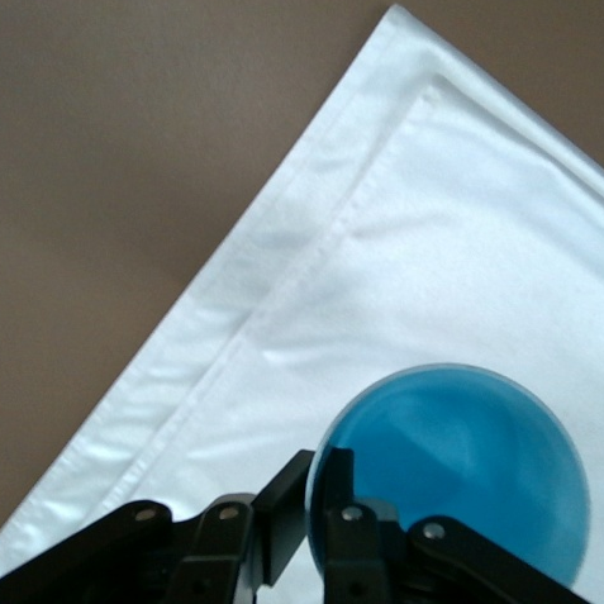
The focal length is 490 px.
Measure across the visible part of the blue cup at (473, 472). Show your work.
Actual size ~ 8.6 cm
Opposite edges: (312, 461), (585, 480)
Size in the image = sqrt((585 - 312)**2 + (480 - 461)**2) = 274 px
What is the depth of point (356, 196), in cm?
28.6
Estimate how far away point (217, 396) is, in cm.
31.3
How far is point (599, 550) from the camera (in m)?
0.314
